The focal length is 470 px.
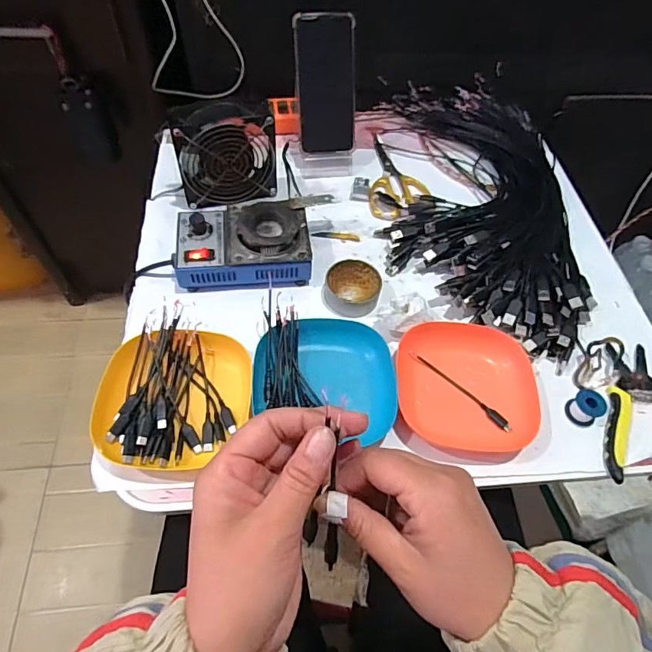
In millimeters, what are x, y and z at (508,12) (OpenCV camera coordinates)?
(264, -454, 679)

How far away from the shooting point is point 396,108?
0.731 metres

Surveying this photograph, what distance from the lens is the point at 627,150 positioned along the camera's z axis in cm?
80.3

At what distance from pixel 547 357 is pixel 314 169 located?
39.2 cm

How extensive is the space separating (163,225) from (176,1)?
0.294 m

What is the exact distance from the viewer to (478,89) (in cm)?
71.5

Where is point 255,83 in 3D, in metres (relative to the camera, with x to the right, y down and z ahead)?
(-0.098, -0.338, 0.652)

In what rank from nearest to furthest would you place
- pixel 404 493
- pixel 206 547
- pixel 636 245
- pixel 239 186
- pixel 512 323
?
pixel 206 547
pixel 404 493
pixel 512 323
pixel 239 186
pixel 636 245

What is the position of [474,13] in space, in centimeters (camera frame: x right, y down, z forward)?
(21.6, -45.4, 68.0)

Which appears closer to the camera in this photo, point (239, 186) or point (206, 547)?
point (206, 547)

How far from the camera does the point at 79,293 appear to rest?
1.091m

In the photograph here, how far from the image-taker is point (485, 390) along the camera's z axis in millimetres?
481

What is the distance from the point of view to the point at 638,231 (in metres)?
1.052

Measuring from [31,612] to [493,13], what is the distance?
119.9 cm

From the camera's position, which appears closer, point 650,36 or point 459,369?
point 459,369

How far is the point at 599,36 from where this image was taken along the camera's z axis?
70.0 cm

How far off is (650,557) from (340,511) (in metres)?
0.506

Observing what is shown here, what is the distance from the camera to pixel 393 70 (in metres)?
0.705

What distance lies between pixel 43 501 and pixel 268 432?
84.2 cm

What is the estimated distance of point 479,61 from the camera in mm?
707

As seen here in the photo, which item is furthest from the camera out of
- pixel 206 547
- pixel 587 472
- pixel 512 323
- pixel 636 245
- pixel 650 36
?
pixel 636 245

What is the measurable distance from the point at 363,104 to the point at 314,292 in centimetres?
35.7
